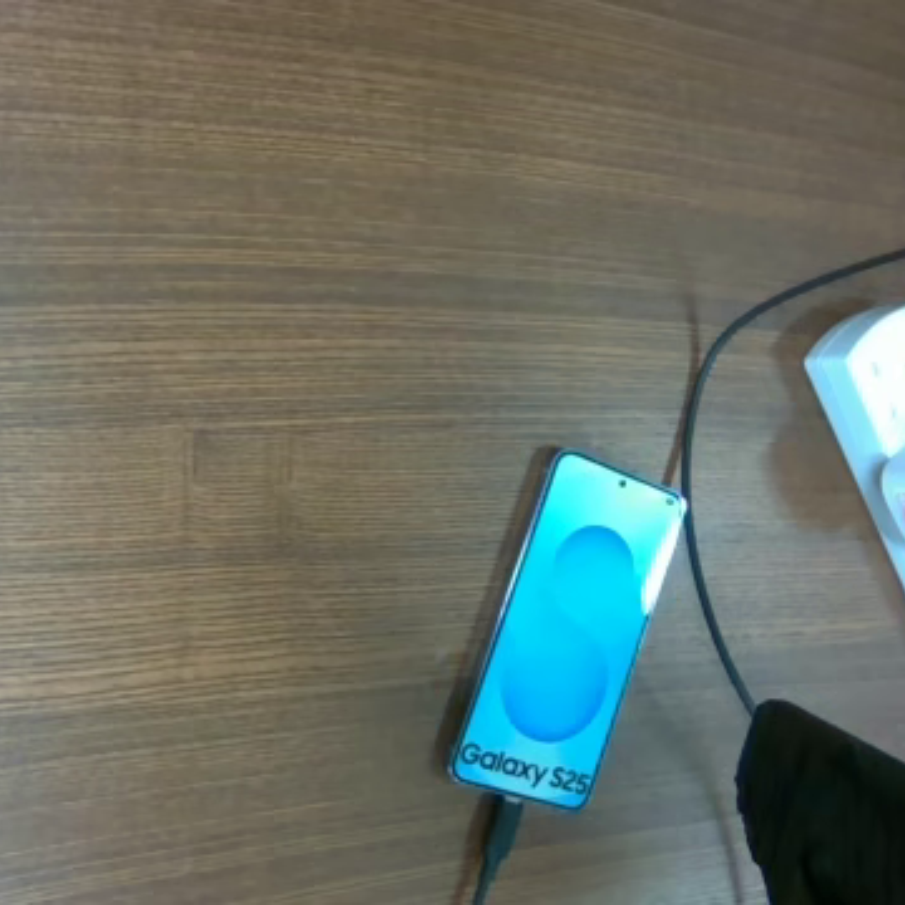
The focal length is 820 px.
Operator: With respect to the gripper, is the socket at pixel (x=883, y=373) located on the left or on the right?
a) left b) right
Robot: b
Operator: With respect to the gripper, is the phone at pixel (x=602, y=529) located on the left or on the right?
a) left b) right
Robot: b
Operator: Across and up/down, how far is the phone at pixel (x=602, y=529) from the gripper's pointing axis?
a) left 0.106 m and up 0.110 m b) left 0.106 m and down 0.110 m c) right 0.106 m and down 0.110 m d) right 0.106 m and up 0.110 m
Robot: c
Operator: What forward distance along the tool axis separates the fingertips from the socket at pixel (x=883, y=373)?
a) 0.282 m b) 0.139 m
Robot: a
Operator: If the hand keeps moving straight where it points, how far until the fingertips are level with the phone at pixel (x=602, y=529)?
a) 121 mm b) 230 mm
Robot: b
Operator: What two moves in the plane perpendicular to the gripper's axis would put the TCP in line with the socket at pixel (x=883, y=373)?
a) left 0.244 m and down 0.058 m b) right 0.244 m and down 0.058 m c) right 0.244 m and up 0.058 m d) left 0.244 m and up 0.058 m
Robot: b
